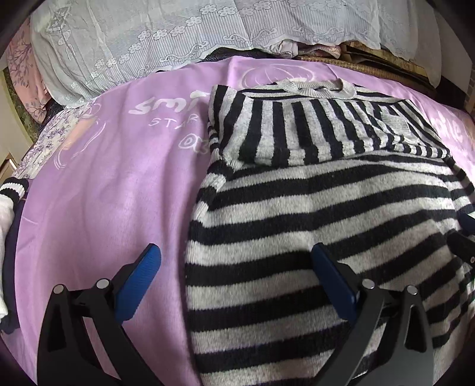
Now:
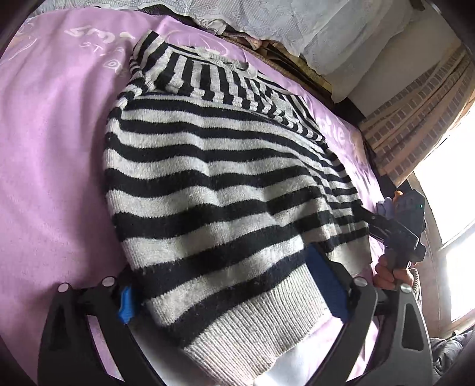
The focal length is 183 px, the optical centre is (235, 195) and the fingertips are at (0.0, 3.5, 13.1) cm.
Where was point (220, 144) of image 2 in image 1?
[335, 233]
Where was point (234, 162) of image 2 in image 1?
[353, 256]
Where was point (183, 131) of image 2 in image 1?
[284, 232]
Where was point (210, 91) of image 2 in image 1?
[311, 146]
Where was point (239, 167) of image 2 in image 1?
[359, 261]
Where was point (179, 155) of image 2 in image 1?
[282, 271]
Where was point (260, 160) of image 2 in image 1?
[388, 240]
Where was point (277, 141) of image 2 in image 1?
[405, 195]
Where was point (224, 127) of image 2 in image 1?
[339, 202]
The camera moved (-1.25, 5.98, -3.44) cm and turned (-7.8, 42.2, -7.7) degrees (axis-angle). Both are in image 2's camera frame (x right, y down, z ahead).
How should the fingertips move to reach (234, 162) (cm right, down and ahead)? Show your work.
Match in image 1: (353, 256)
Lens distortion: too large to triangulate
Depth by eye ≈ 16.4 cm
Right of the camera = (x − centre x) × depth / focal length = (234 − 235) × 16.4 / 183 = -0.1 cm
Down from the camera = (y − centre y) × depth / focal length = (162 − 195) × 16.4 / 183 = -3.0 cm
From the fingertips = (right, down, depth) − fingertips = (-0.1, -3.0, 16.4) − (0.0, 3.5, 13.1) = (-0.1, -6.5, 3.3) cm
Between the fingers? no
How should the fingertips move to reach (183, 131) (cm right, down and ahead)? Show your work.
Match in image 1: (284, 232)
Lens distortion: small
Without the rotation = (284, 232) rotated by (7.8, -42.2, 7.7) degrees = (137, 204)
Parallax in y = 204 − 131 = 73 px
Pixels from centre = 204 − 195 = 9 px
Depth = (focal length × move down − pixels from centre × move ahead) / parallax = (183 × 5.98 − 9 × (-3.44)) / 73 = (1094.34 − (-30.96)) / 73 = 1125.3 / 73 = 15.4 cm
Right of the camera ≈ -4.7 cm
Down from the camera ≈ -5.7 cm
From the fingertips = (right, down, depth) − fingertips = (-4.7, -5.7, 15.4) − (0.0, 3.5, 13.1) = (-4.7, -9.2, 2.3) cm
Between the fingers? no
